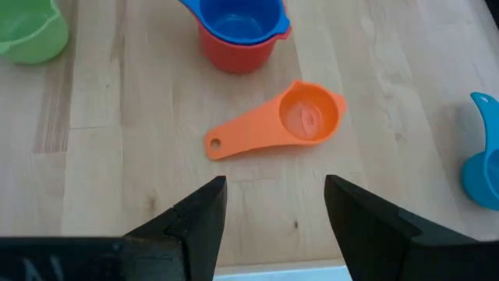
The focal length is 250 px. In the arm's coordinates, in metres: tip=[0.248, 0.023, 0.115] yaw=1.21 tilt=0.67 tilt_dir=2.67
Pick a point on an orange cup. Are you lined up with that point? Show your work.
Orange cup: pixel (281, 124)
Going straight down, the gripper lands at: (250, 203)
Offset right in the picture ≈ 0.025 m
Offset up in the picture ≈ 0.069 m
Picture right, in the arm's axes = (cos(yaw), sin(yaw)) = (cos(1.21), sin(1.21)) = (0.353, 0.936)
Picture up, in the arm's axes = (-sin(yaw), cos(yaw)) = (-0.936, 0.353)
Move = offset right × picture right + offset up × picture up = 0.025 × (0.353, 0.936) + 0.069 × (-0.936, 0.353) = (-0.056, 0.048) m
New position = tip + move = (0.248, 0.023) + (-0.056, 0.048) = (0.192, 0.071) m
Length of the move = √((-0.056)² + 0.048²) = 0.074 m
Lined up (within 0.02 m)? 0.074 ≥ 0.02, so no
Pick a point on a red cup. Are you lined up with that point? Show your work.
Red cup: pixel (237, 58)
Going straight down, the gripper lands at: (250, 203)
Offset right in the picture ≈ -0.017 m
Offset up in the picture ≈ 0.132 m
Picture right, in the arm's axes = (cos(yaw), sin(yaw)) = (cos(1.21), sin(1.21)) = (0.353, 0.936)
Picture up, in the arm's axes = (-sin(yaw), cos(yaw)) = (-0.936, 0.353)
Move = offset right × picture right + offset up × picture up = -0.017 × (0.353, 0.936) + 0.132 × (-0.936, 0.353) = (-0.130, 0.031) m
New position = tip + move = (0.248, 0.023) + (-0.130, 0.031) = (0.118, 0.054) m
Length of the move = √((-0.130)² + 0.031²) = 0.134 m
Lined up (within 0.02 m)? 0.134 ≥ 0.02, so no
